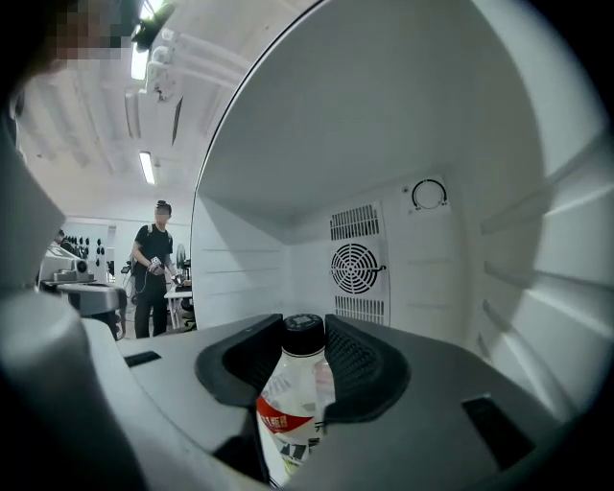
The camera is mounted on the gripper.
Find the distance between the spot at pixel <406, 152> and the camera. (Unit: centimeters) Format: JSON -> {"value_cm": 12.9}
Please tell me the depth of the black cap at <303, 330> as seen from the camera. (Unit: centimeters) Format: JSON -> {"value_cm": 8.8}
does the spot at pixel <251, 236> exceed 20 cm in distance from the camera
Format: JSON -> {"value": true}
How far away from the viewer does the spot at pixel <238, 337> sit? (Unit: centimeters) Format: JSON -> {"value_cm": 6.0}
